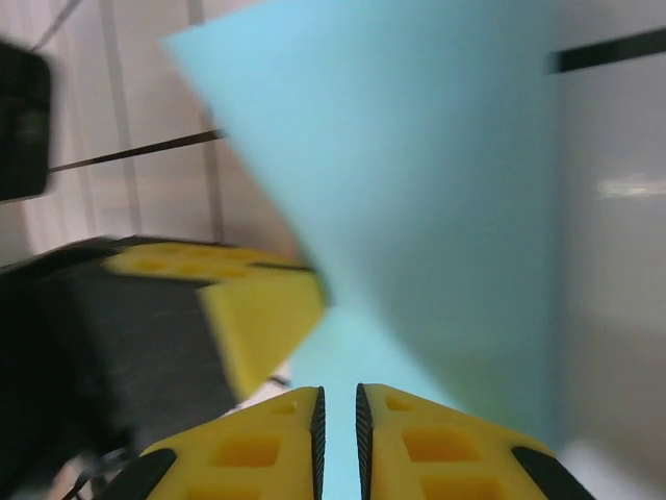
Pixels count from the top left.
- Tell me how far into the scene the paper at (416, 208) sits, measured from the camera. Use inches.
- 4 in.
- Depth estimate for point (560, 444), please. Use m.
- 0.09 m.
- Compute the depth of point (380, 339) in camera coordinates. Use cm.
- 12 cm.
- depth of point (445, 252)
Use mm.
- 102 mm.
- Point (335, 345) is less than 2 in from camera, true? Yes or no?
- No.
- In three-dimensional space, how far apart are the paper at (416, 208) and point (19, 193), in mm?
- 115 mm.
